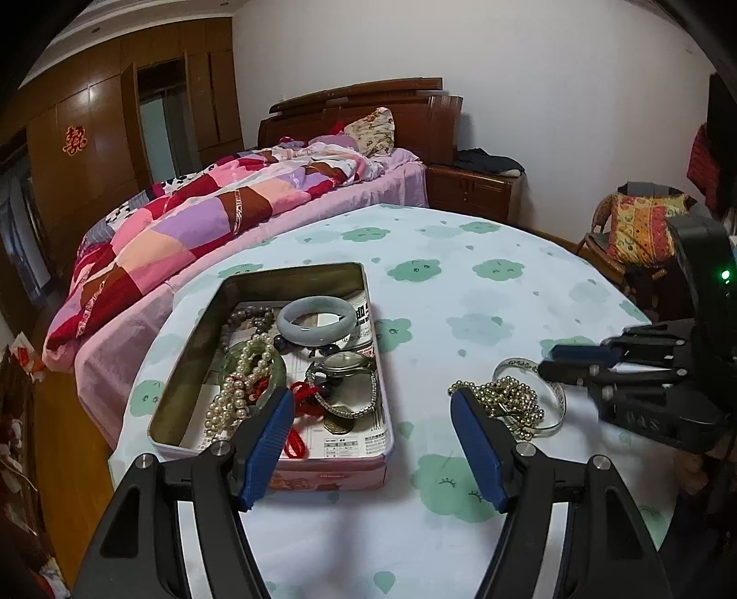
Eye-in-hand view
The distance from the camera to the cloud-print tablecloth at [484, 295] comes out to 290 mm.
The distance from the camera to the pink tin box at [295, 475] comes out to 130 mm.
The distance from the camera to the spot at pixel [397, 441] comes out to 176 mm.
The distance from the camera to the spot at pixel [529, 254] comes out to 345 mm.
The distance from the camera to the spot at pixel [551, 285] comes out to 291 mm.
The distance from the camera to the spot at pixel [210, 116] comes out to 2228 mm.
